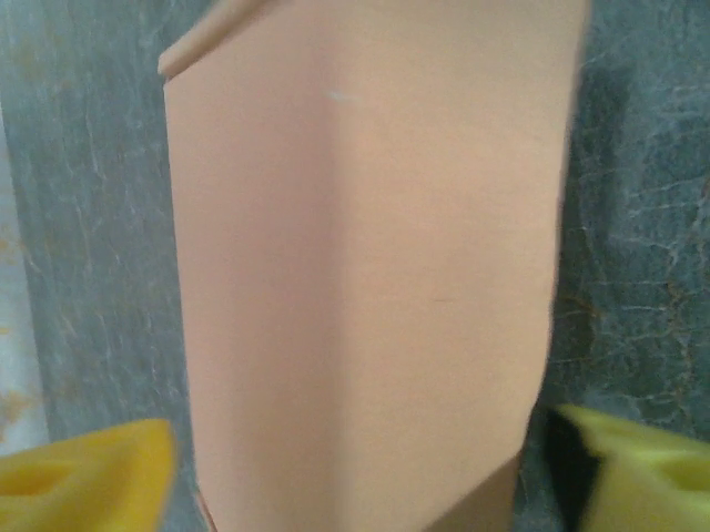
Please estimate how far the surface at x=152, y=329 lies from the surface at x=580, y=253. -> 21.8 centimetres
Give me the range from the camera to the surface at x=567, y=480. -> 8.2 centimetres
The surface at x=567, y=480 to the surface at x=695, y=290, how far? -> 4.8 centimetres
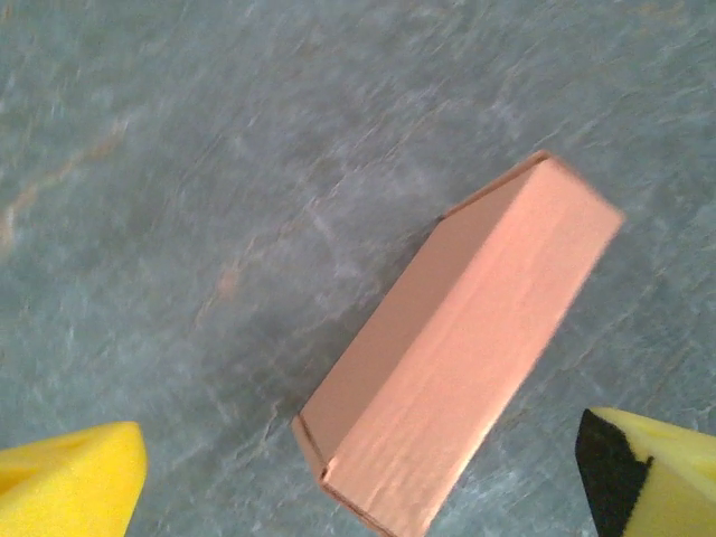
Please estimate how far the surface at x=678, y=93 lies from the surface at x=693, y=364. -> 19.8 centimetres
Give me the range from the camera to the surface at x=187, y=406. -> 22.9 centimetres
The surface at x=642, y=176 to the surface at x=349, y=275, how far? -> 22.4 centimetres
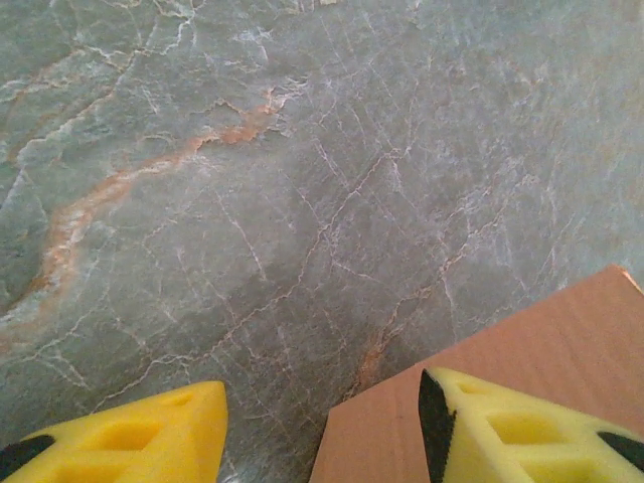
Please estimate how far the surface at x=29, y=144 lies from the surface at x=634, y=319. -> 14.4 centimetres
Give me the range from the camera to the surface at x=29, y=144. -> 8.9 centimetres
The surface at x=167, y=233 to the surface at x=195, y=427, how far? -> 5.4 centimetres
